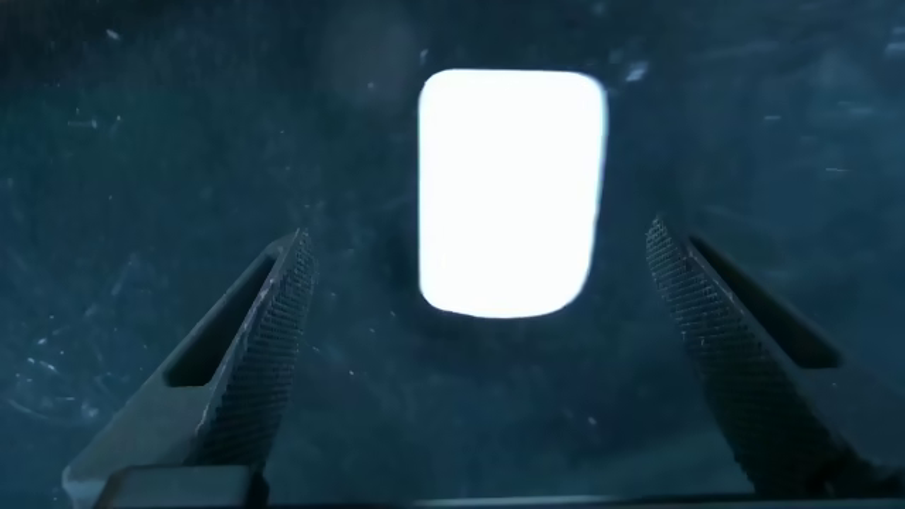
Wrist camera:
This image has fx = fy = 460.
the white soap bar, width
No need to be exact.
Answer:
61 mm
